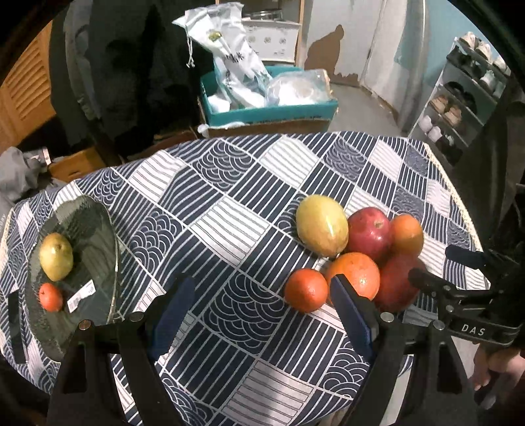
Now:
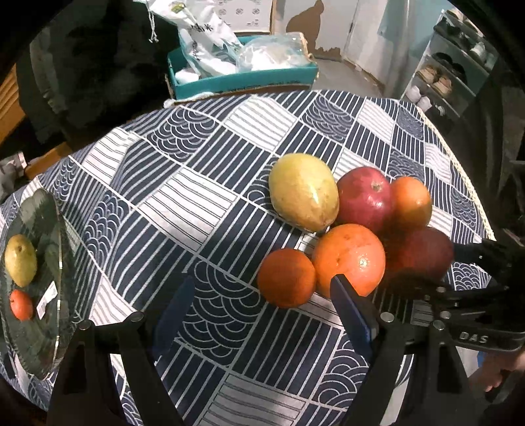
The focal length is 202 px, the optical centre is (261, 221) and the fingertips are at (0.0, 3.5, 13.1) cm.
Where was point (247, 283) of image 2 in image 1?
[275, 293]
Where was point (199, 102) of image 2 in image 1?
[237, 137]
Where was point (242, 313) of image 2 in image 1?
[270, 315]
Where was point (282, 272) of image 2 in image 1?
[302, 285]
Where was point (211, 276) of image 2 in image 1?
[248, 286]
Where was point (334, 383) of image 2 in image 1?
[336, 374]
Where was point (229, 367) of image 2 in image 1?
[258, 355]
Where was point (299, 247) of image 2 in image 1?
[315, 268]
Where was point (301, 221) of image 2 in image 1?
[319, 248]
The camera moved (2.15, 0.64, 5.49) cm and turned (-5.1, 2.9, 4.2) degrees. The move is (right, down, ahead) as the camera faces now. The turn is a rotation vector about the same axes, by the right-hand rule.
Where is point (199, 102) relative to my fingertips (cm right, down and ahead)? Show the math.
Same point in image 1: (237, 137)
Lens distortion: too large to triangulate
Depth ~ 23.1 cm
Right of the camera ~ -8.3 cm
Down from the camera ~ -16.2 cm
From the fingertips = (right, down, depth) - fingertips = (-8.3, -16.2, 23.1) - (0.0, 3.5, 13.1) = (-8.3, -19.7, 10.0) cm
Between the fingers? no
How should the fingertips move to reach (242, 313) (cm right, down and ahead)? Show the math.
Same point in image 1: (270, 315)
Lens distortion: too large to triangulate
Depth ~ 15.3 cm
Right of the camera ~ -1.5 cm
Down from the camera ~ 7.6 cm
From the fingertips = (right, down, depth) - fingertips = (-1.5, 7.6, 15.3) - (0.0, 3.5, 13.1) = (-1.5, 4.1, 2.2) cm
Between the fingers? no
